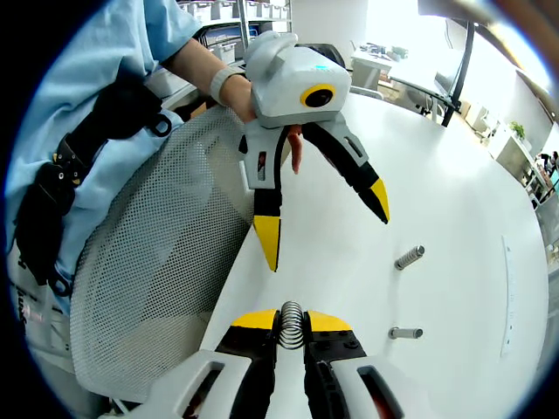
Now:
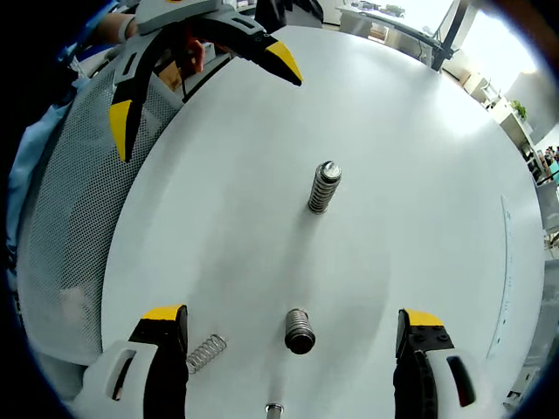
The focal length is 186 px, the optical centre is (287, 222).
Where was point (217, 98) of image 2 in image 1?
[309, 173]
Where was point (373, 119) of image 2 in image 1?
[418, 198]
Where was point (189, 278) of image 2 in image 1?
hidden
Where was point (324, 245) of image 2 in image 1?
[402, 286]
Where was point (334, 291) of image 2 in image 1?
[408, 312]
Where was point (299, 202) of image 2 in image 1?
[387, 262]
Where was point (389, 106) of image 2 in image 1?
[425, 183]
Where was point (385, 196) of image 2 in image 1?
[429, 254]
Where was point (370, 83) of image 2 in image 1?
[411, 162]
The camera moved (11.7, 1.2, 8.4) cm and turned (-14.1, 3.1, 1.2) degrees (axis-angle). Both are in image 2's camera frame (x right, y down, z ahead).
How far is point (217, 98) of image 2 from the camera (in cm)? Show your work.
In image 1: (309, 173)
Lens distortion: too large to triangulate
Depth: about 20.3 cm
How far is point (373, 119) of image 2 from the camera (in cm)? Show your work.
In image 1: (418, 198)
Lens distortion: too large to triangulate
Depth: about 18.9 cm
